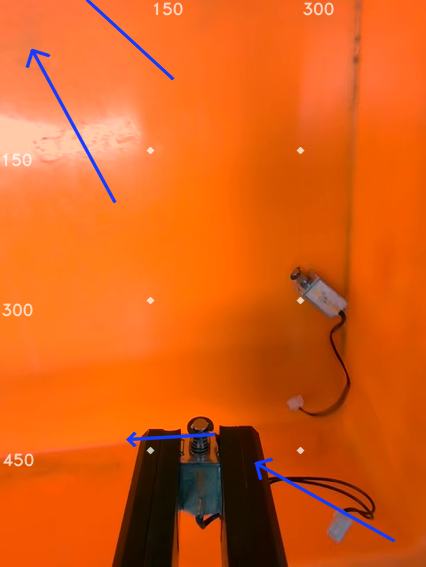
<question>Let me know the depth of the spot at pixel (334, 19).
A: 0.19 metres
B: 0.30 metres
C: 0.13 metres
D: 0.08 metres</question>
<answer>C</answer>
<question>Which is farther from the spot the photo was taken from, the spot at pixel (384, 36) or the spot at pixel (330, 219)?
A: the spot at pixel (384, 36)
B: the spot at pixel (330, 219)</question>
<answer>B</answer>
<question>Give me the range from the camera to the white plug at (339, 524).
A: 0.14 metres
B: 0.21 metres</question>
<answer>A</answer>
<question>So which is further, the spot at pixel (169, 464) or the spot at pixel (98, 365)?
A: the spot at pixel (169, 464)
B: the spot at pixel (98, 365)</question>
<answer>B</answer>
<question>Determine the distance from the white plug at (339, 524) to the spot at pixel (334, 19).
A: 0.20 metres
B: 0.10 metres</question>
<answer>A</answer>
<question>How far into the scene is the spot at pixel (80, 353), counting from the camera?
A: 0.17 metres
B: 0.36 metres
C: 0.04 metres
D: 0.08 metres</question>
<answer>A</answer>
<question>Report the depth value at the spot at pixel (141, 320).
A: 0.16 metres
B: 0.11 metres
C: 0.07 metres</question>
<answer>A</answer>
